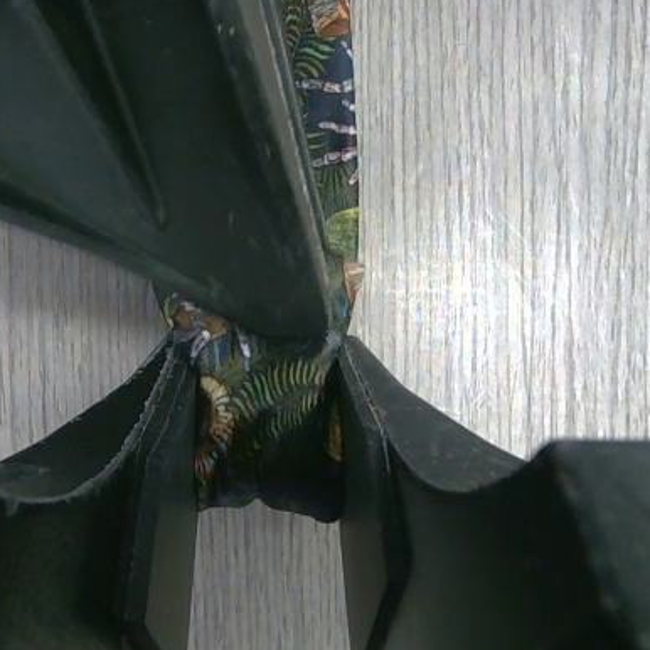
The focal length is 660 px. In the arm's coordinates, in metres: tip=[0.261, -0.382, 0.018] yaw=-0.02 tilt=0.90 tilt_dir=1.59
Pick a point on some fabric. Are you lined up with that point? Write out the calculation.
Fabric: at (268, 447)
Spot straight below the gripper: (268, 347)
Offset right in the picture ≈ 0.001 m
Offset up in the picture ≈ -0.016 m
Picture right, in the arm's axes = (cos(yaw), sin(yaw)) = (cos(-0.02), sin(-0.02)) = (1.000, -0.020)
Picture up, in the arm's axes = (-sin(yaw), cos(yaw)) = (0.020, 1.000)
Move = offset right * picture right + offset up * picture up = 0.001 * (1.000, -0.020) + (-0.016) * (0.020, 1.000) = (0.001, -0.016) m
Goal = tip + move = (0.261, -0.382) + (0.001, -0.016) = (0.262, -0.398) m
Length of the move = sqrt(0.001^2 + (-0.016)^2) = 0.016 m
Lined up (within 0.02 m)? 0.016 < 0.02, so yes
